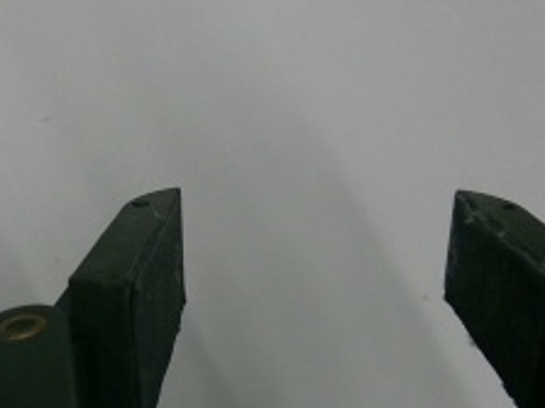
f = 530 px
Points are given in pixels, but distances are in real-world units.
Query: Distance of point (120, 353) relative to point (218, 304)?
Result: 0.093 m
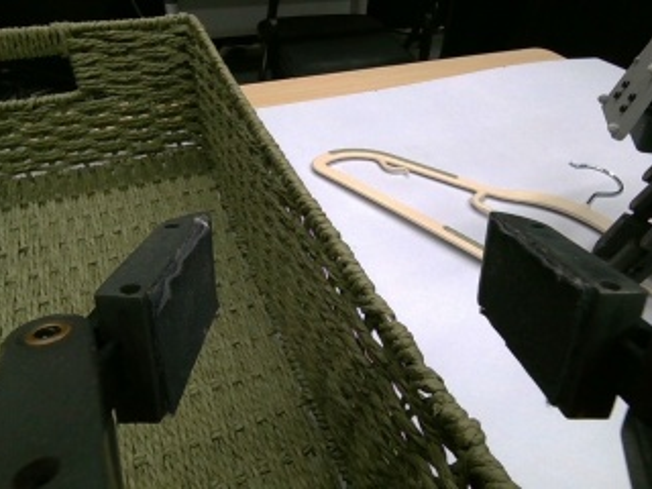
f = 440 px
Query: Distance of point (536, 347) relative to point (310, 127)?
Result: 0.397 m
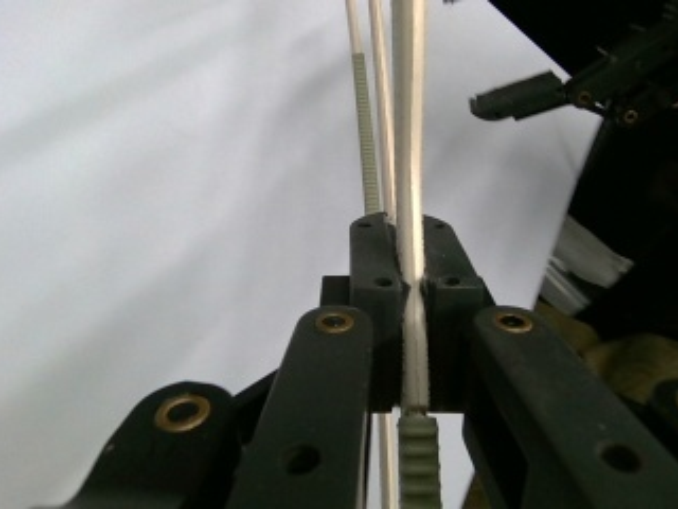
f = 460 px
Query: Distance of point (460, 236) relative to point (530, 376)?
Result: 0.236 m
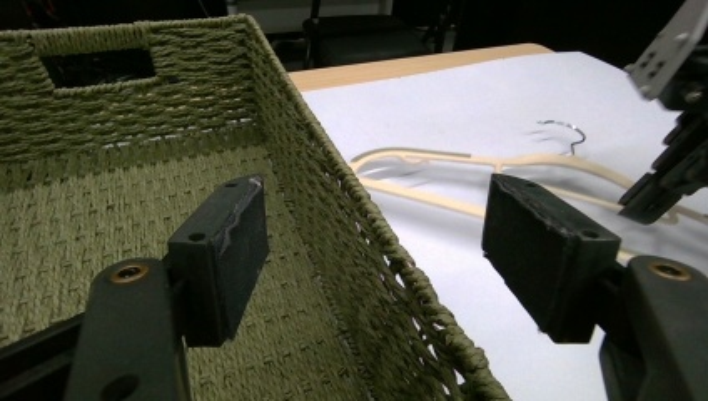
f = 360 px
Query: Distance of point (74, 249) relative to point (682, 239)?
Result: 0.518 m
